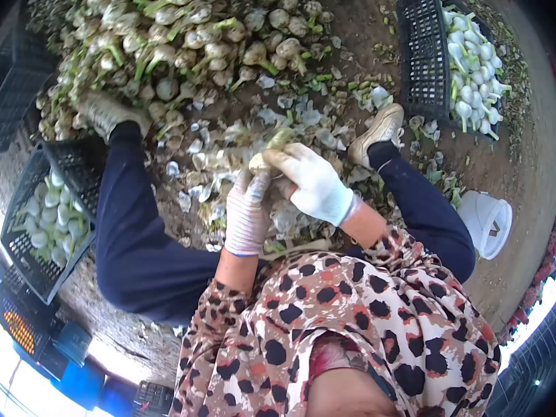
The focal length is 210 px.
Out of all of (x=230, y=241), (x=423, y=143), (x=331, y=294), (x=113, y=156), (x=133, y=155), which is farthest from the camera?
(x=423, y=143)

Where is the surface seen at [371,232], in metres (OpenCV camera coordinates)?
(0.149, 0.037, 0.317)

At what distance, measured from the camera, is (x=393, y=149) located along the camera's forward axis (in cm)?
50.9

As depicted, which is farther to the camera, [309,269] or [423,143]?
[423,143]

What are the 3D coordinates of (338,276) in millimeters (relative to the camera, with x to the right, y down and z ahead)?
(79, 86, 259)

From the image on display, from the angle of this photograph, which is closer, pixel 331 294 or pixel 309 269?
pixel 331 294

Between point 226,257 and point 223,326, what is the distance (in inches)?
4.76

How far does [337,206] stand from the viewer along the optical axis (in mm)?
314

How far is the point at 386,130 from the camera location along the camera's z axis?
51.6cm

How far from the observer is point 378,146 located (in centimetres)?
52.8

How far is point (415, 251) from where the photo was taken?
0.306 m

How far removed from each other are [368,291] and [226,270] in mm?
213

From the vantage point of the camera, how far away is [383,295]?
0.229 meters

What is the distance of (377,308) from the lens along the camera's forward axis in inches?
8.60

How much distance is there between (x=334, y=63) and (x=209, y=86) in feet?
1.193

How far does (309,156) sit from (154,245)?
30.4 centimetres

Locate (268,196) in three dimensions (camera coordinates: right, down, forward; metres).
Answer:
(-0.016, -0.022, 0.377)

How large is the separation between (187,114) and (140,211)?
1.018ft

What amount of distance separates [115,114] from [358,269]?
1.955 ft

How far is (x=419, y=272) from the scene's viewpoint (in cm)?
23.7

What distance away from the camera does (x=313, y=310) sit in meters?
0.235

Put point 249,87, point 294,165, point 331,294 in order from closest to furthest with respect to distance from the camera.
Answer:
point 331,294 → point 294,165 → point 249,87
